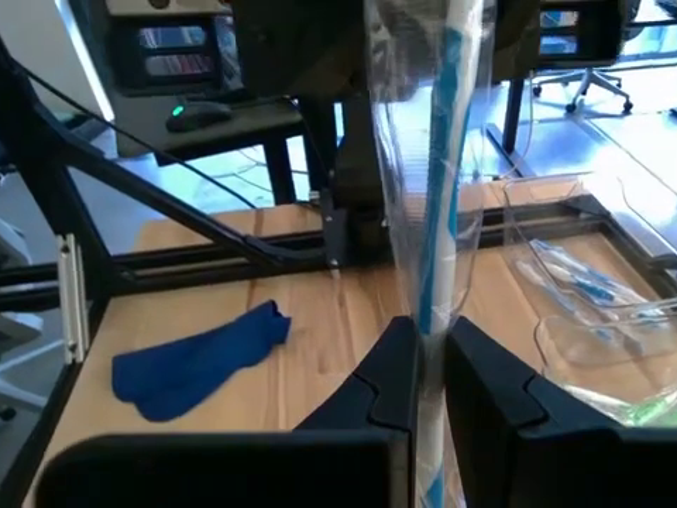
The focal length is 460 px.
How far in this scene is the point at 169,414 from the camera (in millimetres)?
499

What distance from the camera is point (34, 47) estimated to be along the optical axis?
312.1 centimetres

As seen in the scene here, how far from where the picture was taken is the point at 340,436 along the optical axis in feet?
0.12

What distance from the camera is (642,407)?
16.71 inches

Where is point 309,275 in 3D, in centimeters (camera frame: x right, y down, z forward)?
(-3.9, 3.1, 65.7)

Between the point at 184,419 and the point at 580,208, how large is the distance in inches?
24.77

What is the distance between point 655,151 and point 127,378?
3.15 metres

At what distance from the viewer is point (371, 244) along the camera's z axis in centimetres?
64.8

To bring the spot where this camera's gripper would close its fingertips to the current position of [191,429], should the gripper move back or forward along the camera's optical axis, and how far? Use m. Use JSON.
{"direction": "forward", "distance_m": 0.378}

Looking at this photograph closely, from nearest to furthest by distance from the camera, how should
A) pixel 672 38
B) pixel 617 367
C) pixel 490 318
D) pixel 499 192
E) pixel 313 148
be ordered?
pixel 617 367, pixel 490 318, pixel 499 192, pixel 313 148, pixel 672 38

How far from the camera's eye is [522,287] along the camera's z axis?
59.2 centimetres

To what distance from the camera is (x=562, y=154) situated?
106.35 inches

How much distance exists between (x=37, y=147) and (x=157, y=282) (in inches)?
8.53

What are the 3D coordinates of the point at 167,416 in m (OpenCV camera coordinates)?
(-0.176, 0.170, 0.496)

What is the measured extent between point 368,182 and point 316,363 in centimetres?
23.0

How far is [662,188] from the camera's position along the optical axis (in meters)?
2.32

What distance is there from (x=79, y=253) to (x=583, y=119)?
336.1 cm

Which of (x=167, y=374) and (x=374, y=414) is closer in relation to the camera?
(x=374, y=414)

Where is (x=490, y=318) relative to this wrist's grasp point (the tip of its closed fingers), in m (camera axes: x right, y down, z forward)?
(0.168, 0.062, 0.450)

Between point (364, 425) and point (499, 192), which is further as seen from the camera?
point (499, 192)

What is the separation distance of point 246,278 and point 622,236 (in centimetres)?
55.0

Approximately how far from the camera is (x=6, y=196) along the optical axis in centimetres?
276.7

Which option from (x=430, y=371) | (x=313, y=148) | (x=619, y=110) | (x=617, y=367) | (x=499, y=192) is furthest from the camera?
(x=619, y=110)

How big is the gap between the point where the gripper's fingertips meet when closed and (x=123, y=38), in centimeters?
13.4

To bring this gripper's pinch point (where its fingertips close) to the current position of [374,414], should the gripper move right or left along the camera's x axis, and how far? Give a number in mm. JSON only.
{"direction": "left", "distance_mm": 18}

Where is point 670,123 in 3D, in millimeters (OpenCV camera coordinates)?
(2294, -905, 2896)

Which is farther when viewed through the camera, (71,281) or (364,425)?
(71,281)
